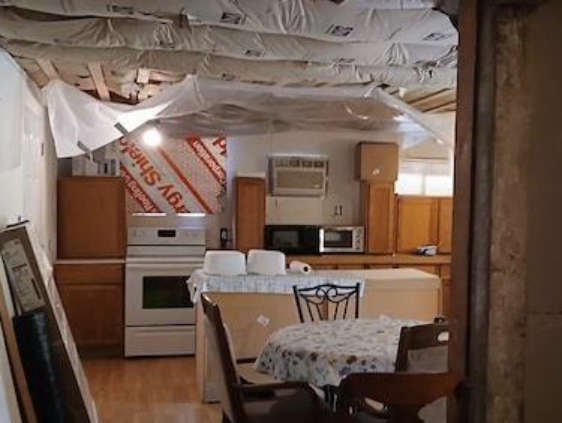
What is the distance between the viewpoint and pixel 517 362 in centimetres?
208

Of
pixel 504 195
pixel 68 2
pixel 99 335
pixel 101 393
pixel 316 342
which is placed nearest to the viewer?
pixel 504 195

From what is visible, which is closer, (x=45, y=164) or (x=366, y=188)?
(x=45, y=164)

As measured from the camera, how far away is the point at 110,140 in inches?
183

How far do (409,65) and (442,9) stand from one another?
112 cm

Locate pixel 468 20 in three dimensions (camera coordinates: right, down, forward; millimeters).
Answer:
(639, -650, 2180)

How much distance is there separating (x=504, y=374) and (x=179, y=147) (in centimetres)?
500

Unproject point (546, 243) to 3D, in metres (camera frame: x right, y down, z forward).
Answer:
(0.91, 0.11, 2.15)

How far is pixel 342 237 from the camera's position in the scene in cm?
657

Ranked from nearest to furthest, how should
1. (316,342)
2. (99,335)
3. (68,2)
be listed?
(68,2), (316,342), (99,335)

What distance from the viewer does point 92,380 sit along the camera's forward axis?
16.9 feet

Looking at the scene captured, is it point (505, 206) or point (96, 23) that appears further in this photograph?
point (96, 23)

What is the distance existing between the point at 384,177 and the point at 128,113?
122 inches

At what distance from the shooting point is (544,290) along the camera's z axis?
7.06ft

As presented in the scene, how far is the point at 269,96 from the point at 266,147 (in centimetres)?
239

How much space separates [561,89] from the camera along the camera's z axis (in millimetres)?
2147

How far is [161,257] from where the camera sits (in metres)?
6.10

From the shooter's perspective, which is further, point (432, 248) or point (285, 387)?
point (432, 248)

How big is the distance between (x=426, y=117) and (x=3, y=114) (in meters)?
2.82

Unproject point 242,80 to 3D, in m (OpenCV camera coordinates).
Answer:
(-0.25, -0.87, 4.29)

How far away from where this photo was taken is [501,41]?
2075 millimetres

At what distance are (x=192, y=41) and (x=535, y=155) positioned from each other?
1.72 metres

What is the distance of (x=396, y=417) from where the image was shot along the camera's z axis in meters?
2.09
